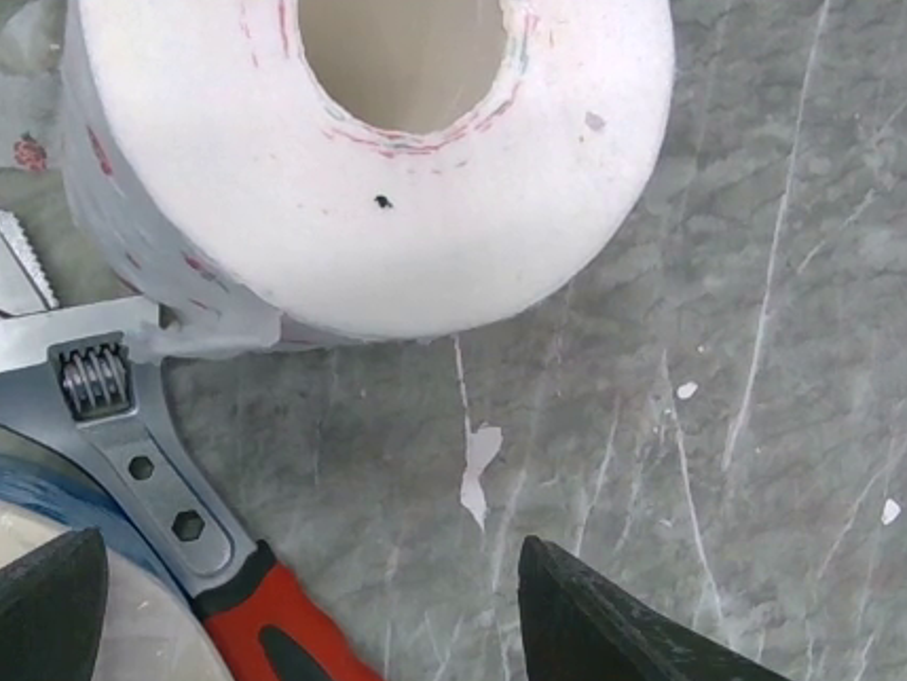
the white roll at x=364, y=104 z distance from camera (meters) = 0.159
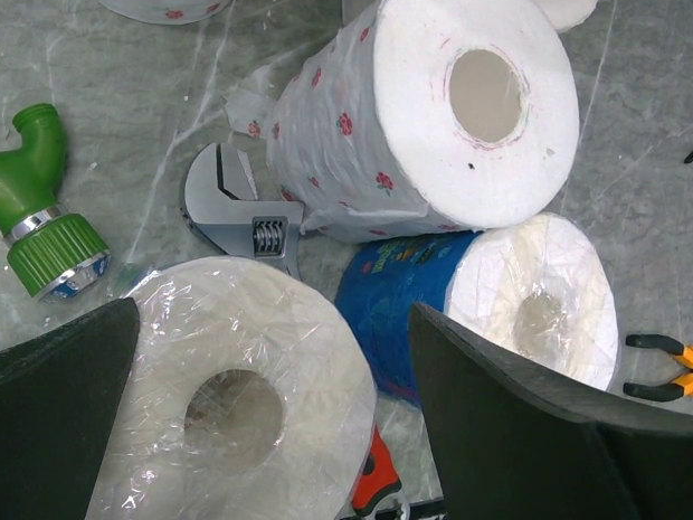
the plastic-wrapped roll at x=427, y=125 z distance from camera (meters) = 0.184
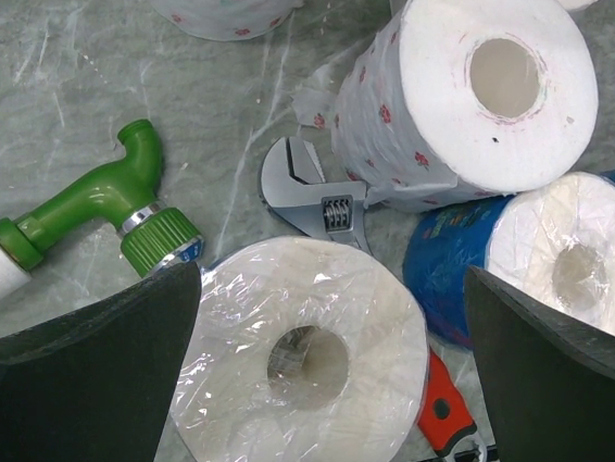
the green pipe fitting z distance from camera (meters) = 0.246
